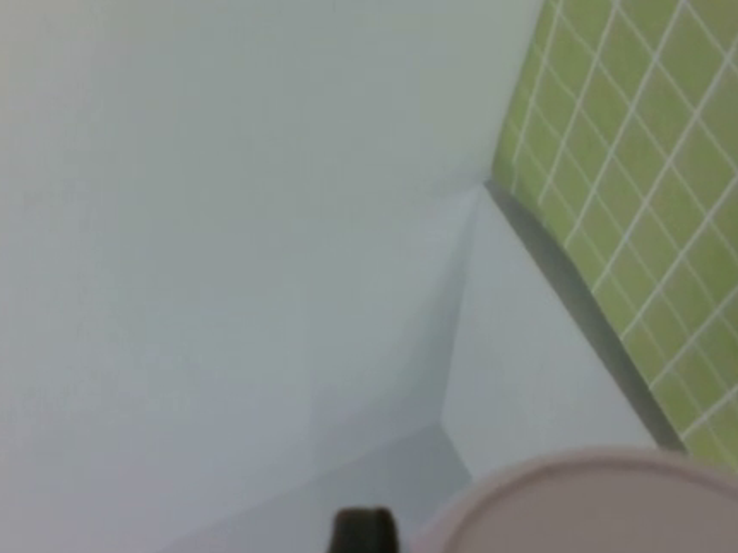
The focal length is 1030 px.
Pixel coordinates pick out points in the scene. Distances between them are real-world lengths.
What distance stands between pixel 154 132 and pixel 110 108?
42 millimetres

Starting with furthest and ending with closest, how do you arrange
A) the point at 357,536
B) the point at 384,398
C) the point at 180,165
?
the point at 384,398 → the point at 180,165 → the point at 357,536

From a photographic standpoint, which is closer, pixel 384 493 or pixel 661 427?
pixel 661 427

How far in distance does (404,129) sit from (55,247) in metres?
0.262

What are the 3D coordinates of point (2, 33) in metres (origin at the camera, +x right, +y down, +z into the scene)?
(-0.162, -0.108, 0.454)

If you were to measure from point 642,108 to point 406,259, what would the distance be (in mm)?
319

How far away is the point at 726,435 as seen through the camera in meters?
0.709

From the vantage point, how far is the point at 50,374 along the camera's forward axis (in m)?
0.739

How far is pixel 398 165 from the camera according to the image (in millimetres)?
778

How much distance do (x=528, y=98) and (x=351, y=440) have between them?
0.599m

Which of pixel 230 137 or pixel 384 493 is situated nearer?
pixel 230 137

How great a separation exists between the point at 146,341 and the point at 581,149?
0.349 m

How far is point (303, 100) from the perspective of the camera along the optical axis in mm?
636

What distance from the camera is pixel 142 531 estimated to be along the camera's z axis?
112.8 cm

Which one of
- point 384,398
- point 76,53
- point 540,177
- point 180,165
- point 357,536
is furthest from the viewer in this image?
point 384,398

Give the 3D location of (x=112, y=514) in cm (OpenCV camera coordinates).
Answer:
(-26.1, 24.3, 103.6)

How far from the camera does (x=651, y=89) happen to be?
0.629 meters

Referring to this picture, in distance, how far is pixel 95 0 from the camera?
0.469 m

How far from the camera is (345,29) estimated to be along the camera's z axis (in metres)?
0.600

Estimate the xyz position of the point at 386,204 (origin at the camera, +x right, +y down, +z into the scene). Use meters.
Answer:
(0.013, -0.057, 0.818)

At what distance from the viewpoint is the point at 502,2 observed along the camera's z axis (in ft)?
2.208

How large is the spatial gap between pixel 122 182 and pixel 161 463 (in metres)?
0.461

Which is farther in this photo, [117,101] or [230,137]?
[230,137]
